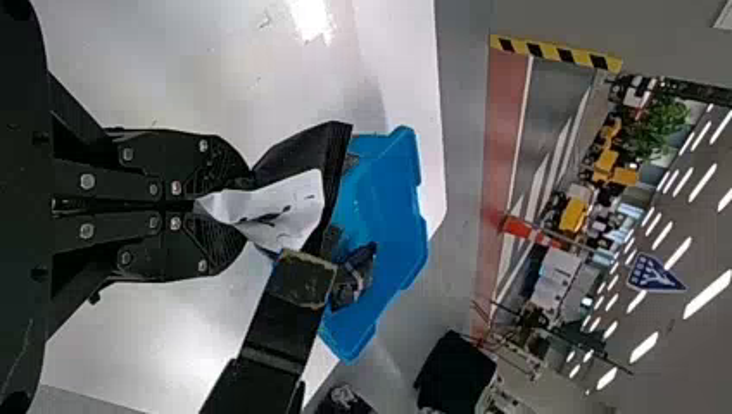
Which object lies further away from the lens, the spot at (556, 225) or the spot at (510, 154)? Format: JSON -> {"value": "spot at (556, 225)"}
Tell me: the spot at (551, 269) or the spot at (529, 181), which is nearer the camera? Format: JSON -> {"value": "spot at (529, 181)"}
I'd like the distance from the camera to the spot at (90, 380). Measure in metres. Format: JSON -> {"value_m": 0.32}
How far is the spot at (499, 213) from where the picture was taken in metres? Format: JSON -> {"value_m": 4.39}
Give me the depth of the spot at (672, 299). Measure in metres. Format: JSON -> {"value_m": 5.01}
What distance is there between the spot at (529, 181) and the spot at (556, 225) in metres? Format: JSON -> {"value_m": 2.96}
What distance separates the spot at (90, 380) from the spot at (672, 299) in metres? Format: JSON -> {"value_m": 6.51}
